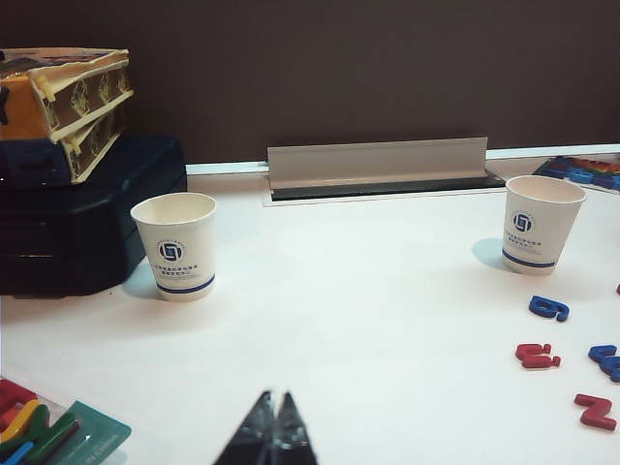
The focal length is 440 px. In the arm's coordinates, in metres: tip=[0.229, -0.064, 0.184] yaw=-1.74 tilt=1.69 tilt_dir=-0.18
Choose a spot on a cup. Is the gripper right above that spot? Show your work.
Cup: pixel (179, 232)
Going straight down, the gripper lands: below the image
Error right in the image ≈ -0.113 m
Error up in the image ≈ 0.272 m
Image right, in the arm's axes = (cos(yaw), sin(yaw)) = (cos(-1.74), sin(-1.74)) = (-0.168, -0.986)
Image up, in the arm's axes = (-sin(yaw), cos(yaw)) = (0.986, -0.168)
Move = error right × image right + error up × image up = -0.113 × (-0.168, -0.986) + 0.272 × (0.986, -0.168) = (0.287, 0.066) m
New position = tip + move = (0.229, -0.064) + (0.287, 0.066) = (0.516, 0.002) m
Length of the move = √(0.287² + 0.066²) = 0.294 m
Lined up (within 0.02 m)? 0.294 ≥ 0.02, so no
